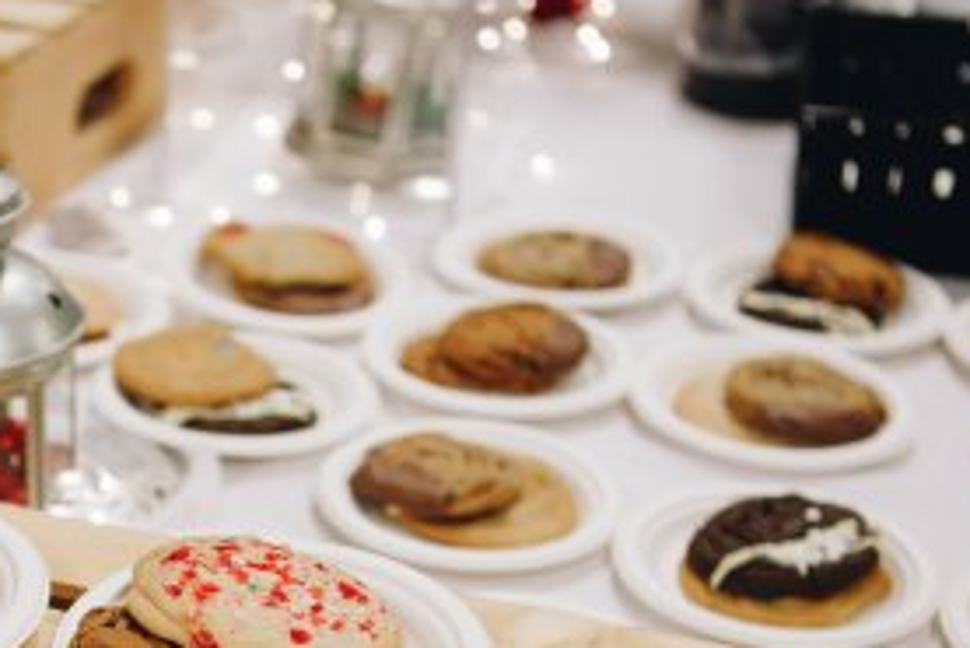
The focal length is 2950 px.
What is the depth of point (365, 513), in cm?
127.1
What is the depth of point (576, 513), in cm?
128.2
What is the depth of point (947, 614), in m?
1.199
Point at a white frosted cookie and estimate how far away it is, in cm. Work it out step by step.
Position in the image: (264, 611)
Endpoints: (131, 579), (400, 642)
Size in the image = √((400 − 131)² + (642 − 579)²) = 276 px
Actual size ≈ 9.2 cm
Depth = focal length × actual size ÷ size in the image = 2950 × 9.2 ÷ 276 = 98.3 cm
